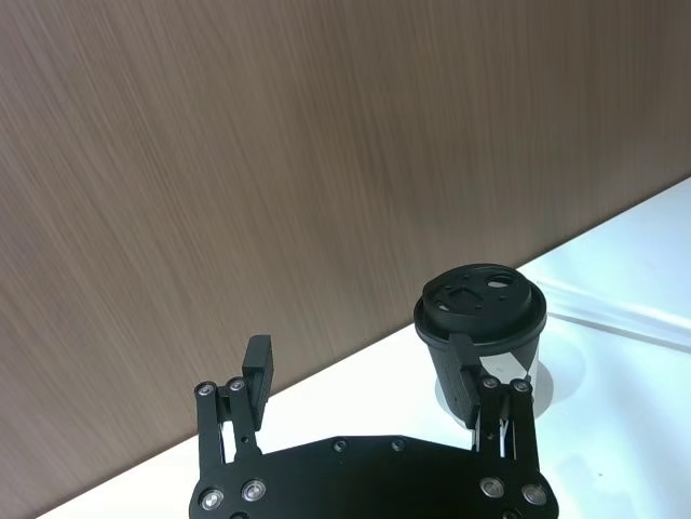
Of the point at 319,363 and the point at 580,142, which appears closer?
the point at 319,363

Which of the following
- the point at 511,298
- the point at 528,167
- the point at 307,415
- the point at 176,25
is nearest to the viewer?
the point at 511,298

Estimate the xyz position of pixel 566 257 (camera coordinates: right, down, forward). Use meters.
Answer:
(0.263, -0.005, 0.502)

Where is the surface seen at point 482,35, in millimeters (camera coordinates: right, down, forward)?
(130, -215, 399)

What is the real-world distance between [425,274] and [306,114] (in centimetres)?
20.9

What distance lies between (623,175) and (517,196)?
18.3cm

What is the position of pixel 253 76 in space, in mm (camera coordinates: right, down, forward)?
(-71, -143, 327)

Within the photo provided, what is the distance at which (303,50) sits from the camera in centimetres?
33.7

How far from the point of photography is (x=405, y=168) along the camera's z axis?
1.341 ft

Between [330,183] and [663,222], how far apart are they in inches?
16.80

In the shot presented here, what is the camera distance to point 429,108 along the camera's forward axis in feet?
1.311

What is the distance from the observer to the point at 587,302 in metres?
0.420

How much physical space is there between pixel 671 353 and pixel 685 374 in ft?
0.084

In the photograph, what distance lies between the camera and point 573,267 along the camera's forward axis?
0.480m

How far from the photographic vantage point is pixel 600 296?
1.385 feet

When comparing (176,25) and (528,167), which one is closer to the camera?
(176,25)

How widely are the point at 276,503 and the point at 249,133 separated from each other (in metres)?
0.287

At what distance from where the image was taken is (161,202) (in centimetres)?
32.7

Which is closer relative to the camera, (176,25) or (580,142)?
(176,25)

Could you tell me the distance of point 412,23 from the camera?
368mm

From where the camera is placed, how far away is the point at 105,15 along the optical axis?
0.913ft

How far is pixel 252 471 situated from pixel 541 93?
470mm

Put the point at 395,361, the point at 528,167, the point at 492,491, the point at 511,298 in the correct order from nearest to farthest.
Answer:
the point at 492,491 < the point at 511,298 < the point at 395,361 < the point at 528,167
